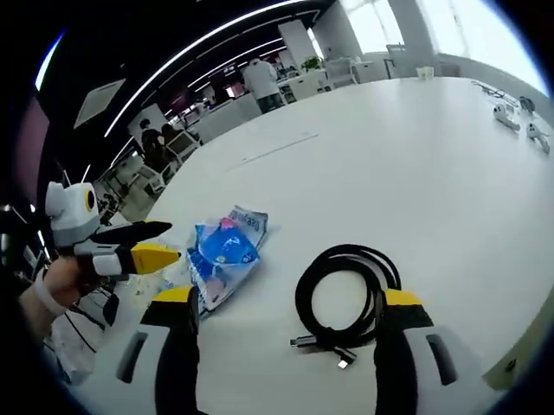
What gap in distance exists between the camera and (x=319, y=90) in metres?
2.60

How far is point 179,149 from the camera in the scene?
100.43 inches

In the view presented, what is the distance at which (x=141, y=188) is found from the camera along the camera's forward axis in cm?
380.5

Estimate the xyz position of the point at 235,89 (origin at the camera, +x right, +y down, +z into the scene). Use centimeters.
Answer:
(-90.2, -220.4, 272.2)

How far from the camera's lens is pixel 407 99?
45.5 cm

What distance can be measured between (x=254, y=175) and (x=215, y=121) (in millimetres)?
874

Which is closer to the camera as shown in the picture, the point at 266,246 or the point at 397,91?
the point at 266,246

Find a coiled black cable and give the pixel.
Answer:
[344, 294]

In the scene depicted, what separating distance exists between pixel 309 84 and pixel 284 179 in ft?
9.89

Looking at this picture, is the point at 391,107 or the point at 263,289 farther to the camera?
the point at 391,107

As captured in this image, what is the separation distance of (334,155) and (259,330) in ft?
1.11

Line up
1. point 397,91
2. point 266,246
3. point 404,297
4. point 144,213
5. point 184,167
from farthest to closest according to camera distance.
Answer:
point 144,213 → point 184,167 → point 397,91 → point 266,246 → point 404,297

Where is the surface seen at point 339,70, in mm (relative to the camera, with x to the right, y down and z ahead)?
(876, -2244, 2203)

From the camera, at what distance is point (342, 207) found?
0.834ft

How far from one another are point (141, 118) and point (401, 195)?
19.958 feet

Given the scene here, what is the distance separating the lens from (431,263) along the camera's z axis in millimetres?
144

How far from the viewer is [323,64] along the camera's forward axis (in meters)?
2.54

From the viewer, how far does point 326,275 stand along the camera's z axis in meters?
0.19
